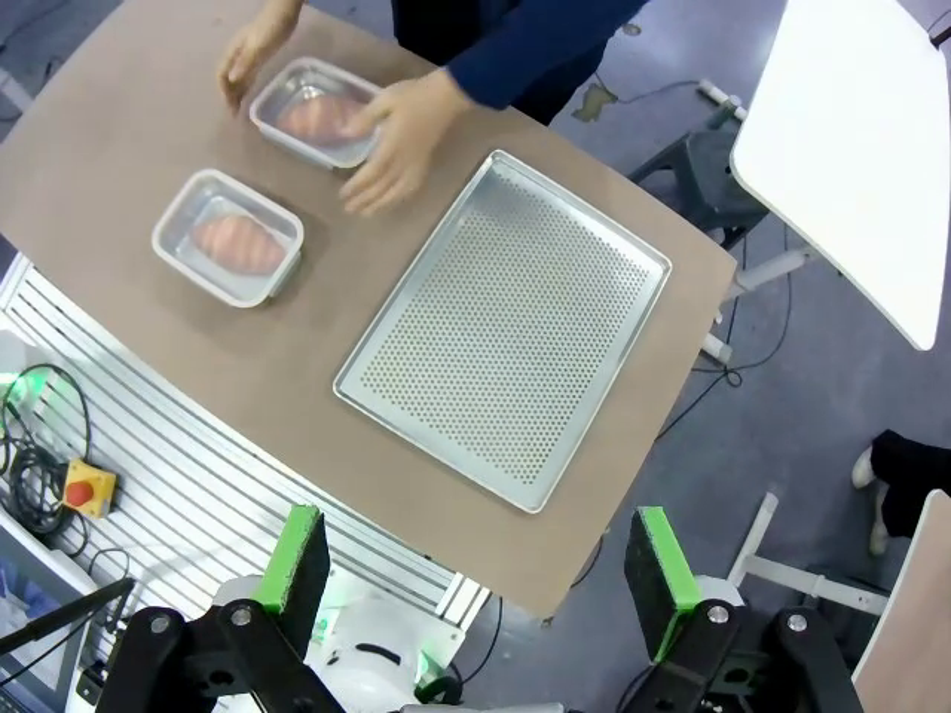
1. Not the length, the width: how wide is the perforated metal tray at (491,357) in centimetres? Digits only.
30.8
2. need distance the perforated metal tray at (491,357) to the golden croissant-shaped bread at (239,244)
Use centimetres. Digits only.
35.5
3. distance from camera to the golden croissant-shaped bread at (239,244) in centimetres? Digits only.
62.6
